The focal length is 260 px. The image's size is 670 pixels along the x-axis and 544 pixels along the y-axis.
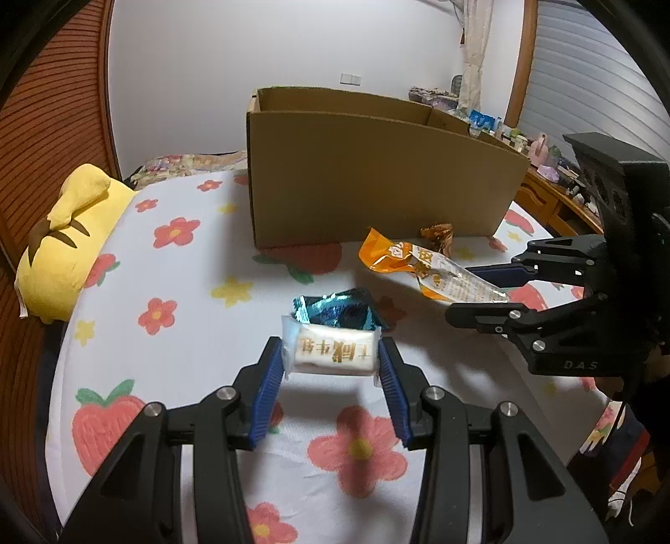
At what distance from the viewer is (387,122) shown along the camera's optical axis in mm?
158

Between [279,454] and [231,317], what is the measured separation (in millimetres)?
98

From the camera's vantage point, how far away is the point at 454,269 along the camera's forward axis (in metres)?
0.163

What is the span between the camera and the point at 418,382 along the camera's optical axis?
0.085 meters

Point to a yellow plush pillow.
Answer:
(71, 247)

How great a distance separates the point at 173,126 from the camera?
55.44 inches

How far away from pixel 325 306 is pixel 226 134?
200.6cm

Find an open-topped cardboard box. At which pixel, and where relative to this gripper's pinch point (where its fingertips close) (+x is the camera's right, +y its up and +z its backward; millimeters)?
(377, 184), offset (37, 111, -70)

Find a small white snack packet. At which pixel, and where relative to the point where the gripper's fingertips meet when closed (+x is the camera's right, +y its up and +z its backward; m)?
[333,350], offset (0.000, 0.001, 0.017)

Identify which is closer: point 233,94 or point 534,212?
point 534,212

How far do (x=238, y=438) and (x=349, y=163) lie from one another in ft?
0.600

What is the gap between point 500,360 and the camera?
16.7cm

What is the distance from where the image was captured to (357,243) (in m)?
0.245

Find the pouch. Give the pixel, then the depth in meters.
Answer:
(423, 268), 0.159 meters

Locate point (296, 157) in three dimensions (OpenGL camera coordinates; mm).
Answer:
(-26, 85, -167)

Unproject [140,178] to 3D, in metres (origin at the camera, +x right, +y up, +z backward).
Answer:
(-0.844, 0.433, -0.831)

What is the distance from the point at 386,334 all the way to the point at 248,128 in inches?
6.72

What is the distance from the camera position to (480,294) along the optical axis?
155 millimetres

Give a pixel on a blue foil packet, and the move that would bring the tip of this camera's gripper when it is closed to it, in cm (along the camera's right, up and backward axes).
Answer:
(335, 312), offset (0.2, 1.2, -3.9)

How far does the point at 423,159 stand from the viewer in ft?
0.618

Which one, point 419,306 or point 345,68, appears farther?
point 345,68

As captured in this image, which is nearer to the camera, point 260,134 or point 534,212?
point 260,134
